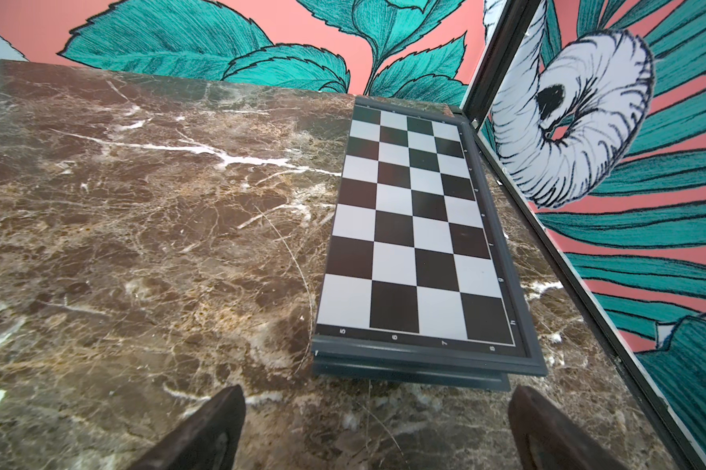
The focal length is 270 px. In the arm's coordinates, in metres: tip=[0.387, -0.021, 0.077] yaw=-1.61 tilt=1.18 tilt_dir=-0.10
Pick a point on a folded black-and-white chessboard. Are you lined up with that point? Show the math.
Folded black-and-white chessboard: pixel (414, 232)
Spot straight below the gripper: (352, 433)
Gap right in the picture ≈ 0.034 m
Gap up in the picture ≈ 0.106 m
Picture right, in the arm's axes = (cos(yaw), sin(yaw)) = (cos(-1.61), sin(-1.61)) = (-0.039, -0.999)
Picture up, in the arm's axes = (-sin(yaw), cos(yaw)) = (0.999, -0.039)
Move = gap right * picture right + gap up * picture up = 0.034 * (-0.039, -0.999) + 0.106 * (0.999, -0.039) = (0.105, -0.038) m
New position = tip + move = (0.387, -0.021) + (0.105, -0.038) = (0.492, -0.059) m
Distance to move = sqrt(0.105^2 + (-0.038)^2) = 0.112 m
Lined up (within 0.02 m)? 0.112 >= 0.02, so no
